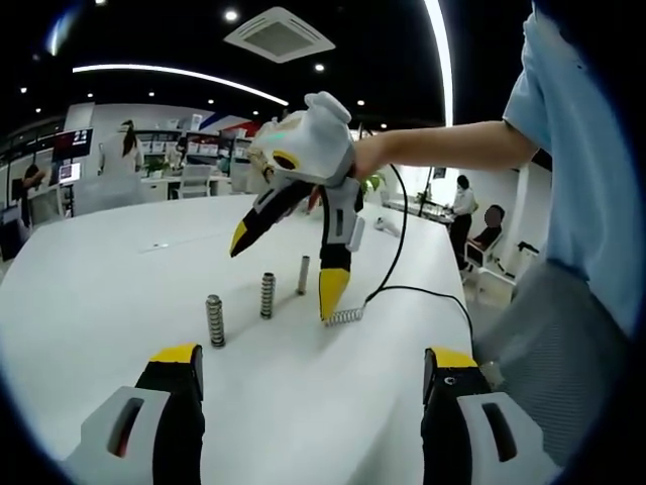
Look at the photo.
Less than 0.5m from the camera: is that where point x=153, y=258 is?
yep
Less than 1.5m from the camera: is that where point x=157, y=205 is?
yep
Less than 0.8m from the camera: is that where point x=453, y=277 is?
yep
Less than 0.6m from the camera: is that where point x=313, y=302 is?
yep
Less than 3.8m from the camera: is that where point x=428, y=177 is?
yep
Less than 1m from the camera: is that where point x=185, y=212 is?
yep
What's the depth of point x=453, y=333 in this frame? Reply in plain English.
In camera coordinates, point x=453, y=333 has a depth of 0.253m.
